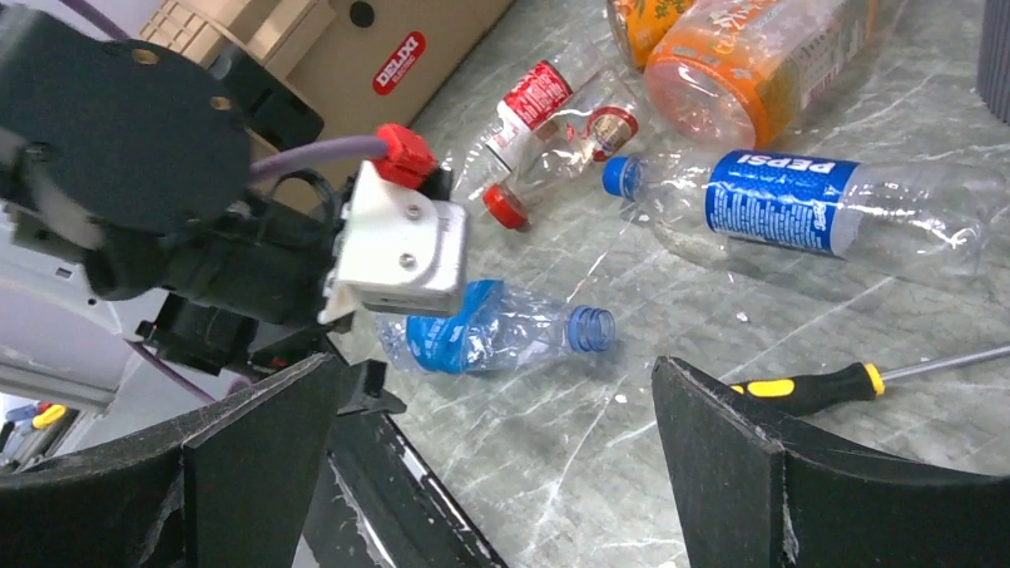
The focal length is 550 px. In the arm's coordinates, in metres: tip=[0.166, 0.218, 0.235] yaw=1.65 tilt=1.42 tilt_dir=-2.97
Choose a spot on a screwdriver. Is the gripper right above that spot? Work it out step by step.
Screwdriver: pixel (805, 394)
Where the gripper would land: (703, 496)
Error right in the image ≈ 0.067 m
Error up in the image ≈ 0.043 m
Image right, in the arm's axes = (cos(yaw), sin(yaw)) = (cos(1.65), sin(1.65)) = (-0.079, 0.997)
Image up, in the arm's axes = (-sin(yaw), cos(yaw)) = (-0.997, -0.079)
Move = error right × image right + error up × image up = 0.067 × (-0.079, 0.997) + 0.043 × (-0.997, -0.079) = (-0.048, 0.063) m
New position = tip + move = (0.166, 0.218) + (-0.048, 0.063) = (0.118, 0.281) m
Distance to move = √((-0.048)² + 0.063²) = 0.079 m
Lined up (within 0.02 m)? 0.079 ≥ 0.02, so no
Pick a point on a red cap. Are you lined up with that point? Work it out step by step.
Red cap: pixel (505, 207)
Where the gripper would land: (703, 496)
Error right in the image ≈ -0.115 m
Error up in the image ≈ 0.235 m
Image right, in the arm's axes = (cos(yaw), sin(yaw)) = (cos(1.65), sin(1.65)) = (-0.079, 0.997)
Image up, in the arm's axes = (-sin(yaw), cos(yaw)) = (-0.997, -0.079)
Move = error right × image right + error up × image up = -0.115 × (-0.079, 0.997) + 0.235 × (-0.997, -0.079) = (-0.225, -0.133) m
New position = tip + move = (0.166, 0.218) + (-0.225, -0.133) = (-0.059, 0.085) m
Distance to move = √((-0.225)² + (-0.133)²) = 0.261 m
Lined up (within 0.02 m)? 0.261 ≥ 0.02, so no
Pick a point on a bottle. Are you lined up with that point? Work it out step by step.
Bottle: pixel (513, 329)
Where the gripper would land: (703, 496)
Error right in the image ≈ -0.123 m
Error up in the image ≈ 0.135 m
Image right, in the arm's axes = (cos(yaw), sin(yaw)) = (cos(1.65), sin(1.65)) = (-0.079, 0.997)
Image up, in the arm's axes = (-sin(yaw), cos(yaw)) = (-0.997, -0.079)
Move = error right × image right + error up × image up = -0.123 × (-0.079, 0.997) + 0.135 × (-0.997, -0.079) = (-0.125, -0.133) m
New position = tip + move = (0.166, 0.218) + (-0.125, -0.133) = (0.041, 0.085) m
Distance to move = √((-0.125)² + (-0.133)²) = 0.183 m
Lined up (within 0.02 m)? 0.183 ≥ 0.02, so no
